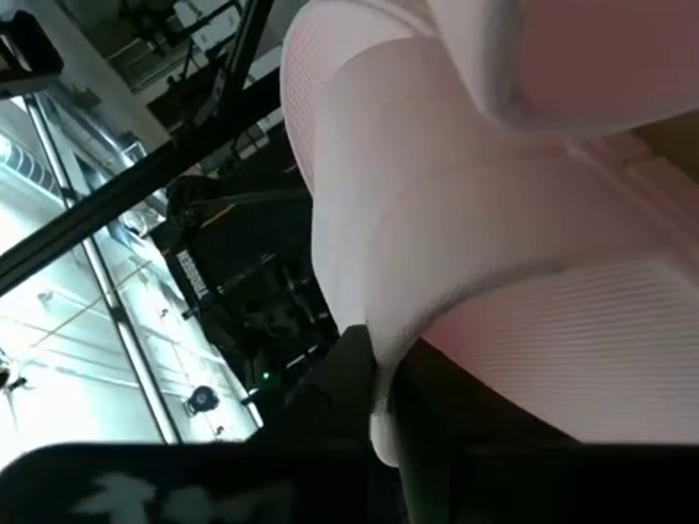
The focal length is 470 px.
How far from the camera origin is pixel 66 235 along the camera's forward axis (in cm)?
57.8

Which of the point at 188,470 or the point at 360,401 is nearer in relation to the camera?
the point at 188,470

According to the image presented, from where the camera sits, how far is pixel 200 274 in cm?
79.8

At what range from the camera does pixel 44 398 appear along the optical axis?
119.11 inches

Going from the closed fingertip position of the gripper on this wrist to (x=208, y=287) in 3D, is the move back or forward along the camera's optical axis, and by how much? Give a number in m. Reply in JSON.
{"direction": "forward", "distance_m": 0.679}

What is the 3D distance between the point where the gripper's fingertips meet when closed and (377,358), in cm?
1.9

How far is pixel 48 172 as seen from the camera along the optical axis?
412.1 cm

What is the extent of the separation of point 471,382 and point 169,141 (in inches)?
23.21

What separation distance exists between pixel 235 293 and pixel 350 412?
738mm

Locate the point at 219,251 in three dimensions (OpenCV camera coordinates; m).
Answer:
(-0.225, -0.018, 0.808)

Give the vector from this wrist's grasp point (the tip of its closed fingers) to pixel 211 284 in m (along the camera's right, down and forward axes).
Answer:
(-0.239, 0.019, 0.681)

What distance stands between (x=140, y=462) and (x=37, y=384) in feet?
12.238

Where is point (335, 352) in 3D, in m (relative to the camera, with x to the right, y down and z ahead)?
(-0.003, 0.017, 0.088)

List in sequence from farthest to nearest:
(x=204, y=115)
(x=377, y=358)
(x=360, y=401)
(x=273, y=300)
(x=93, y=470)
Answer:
(x=273, y=300) → (x=204, y=115) → (x=377, y=358) → (x=360, y=401) → (x=93, y=470)

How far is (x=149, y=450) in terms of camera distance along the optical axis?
0.034m

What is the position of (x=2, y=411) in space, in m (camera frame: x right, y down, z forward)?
(-2.078, 0.894, 2.718)

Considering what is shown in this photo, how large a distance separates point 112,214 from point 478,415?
2.027 ft

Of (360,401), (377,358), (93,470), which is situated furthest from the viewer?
(377,358)

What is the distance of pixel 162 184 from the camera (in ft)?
1.963

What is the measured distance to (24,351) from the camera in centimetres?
312.0

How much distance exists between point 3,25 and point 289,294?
59.7cm

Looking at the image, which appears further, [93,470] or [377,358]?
[377,358]

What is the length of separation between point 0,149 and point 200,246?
4227mm

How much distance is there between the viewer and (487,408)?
0.067 m

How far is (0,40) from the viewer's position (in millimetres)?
192

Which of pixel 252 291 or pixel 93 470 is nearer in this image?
pixel 93 470
